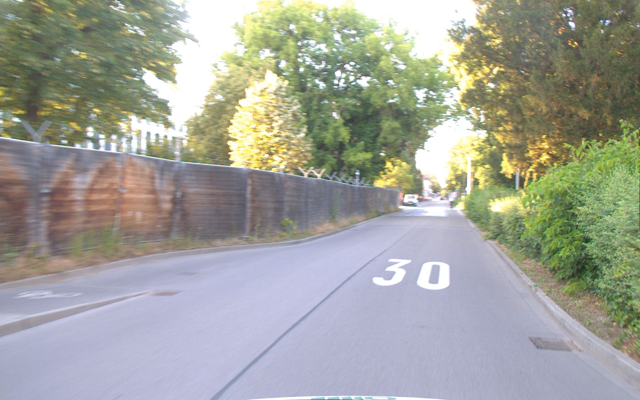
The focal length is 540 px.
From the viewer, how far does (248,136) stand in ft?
85.3

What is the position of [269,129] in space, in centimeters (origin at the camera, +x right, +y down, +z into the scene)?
(-277, -316, 2649)

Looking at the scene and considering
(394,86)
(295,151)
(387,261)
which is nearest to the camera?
(387,261)

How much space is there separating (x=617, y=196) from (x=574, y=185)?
85.6 inches

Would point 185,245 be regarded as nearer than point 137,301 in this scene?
No

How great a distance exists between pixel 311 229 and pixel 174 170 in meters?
7.88

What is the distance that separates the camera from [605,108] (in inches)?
565

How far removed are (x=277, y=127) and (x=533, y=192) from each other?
51.3ft

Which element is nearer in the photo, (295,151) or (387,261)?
(387,261)

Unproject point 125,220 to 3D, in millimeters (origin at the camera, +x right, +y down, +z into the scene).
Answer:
(-4728, 524, 12745)

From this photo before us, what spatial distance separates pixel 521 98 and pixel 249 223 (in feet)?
30.4

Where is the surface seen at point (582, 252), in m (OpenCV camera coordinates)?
(4.15, 0.85, 8.66)

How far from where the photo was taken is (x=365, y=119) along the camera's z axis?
42614 millimetres

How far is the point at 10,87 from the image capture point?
34.1ft

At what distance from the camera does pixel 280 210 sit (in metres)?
18.6

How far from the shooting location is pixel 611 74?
14.0 meters

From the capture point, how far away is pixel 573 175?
9.37m

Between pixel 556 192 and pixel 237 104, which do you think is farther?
pixel 237 104

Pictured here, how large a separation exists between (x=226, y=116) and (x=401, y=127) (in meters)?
17.0

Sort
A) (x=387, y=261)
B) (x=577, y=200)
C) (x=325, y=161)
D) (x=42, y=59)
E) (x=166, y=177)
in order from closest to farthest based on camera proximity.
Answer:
(x=577, y=200) → (x=42, y=59) → (x=387, y=261) → (x=166, y=177) → (x=325, y=161)

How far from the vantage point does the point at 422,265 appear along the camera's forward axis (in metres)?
12.2

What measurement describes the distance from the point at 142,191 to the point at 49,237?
10.2 feet

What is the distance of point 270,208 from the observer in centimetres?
1803
